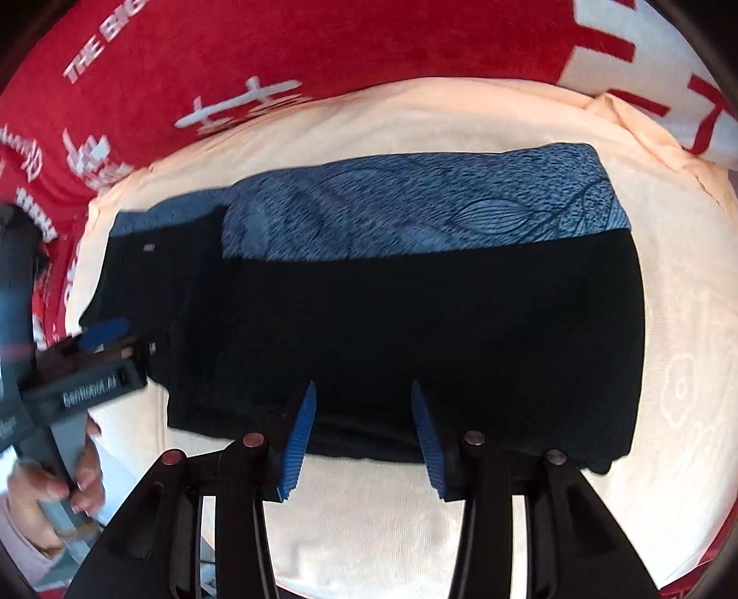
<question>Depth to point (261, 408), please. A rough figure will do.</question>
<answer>145 millimeters</answer>
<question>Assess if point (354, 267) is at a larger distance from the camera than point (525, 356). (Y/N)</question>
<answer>Y</answer>
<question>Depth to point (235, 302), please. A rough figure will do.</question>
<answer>168 millimeters</answer>
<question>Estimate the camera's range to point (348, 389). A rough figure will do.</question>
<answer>136 millimeters</answer>
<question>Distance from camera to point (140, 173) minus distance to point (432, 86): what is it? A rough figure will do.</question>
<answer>136 millimeters</answer>
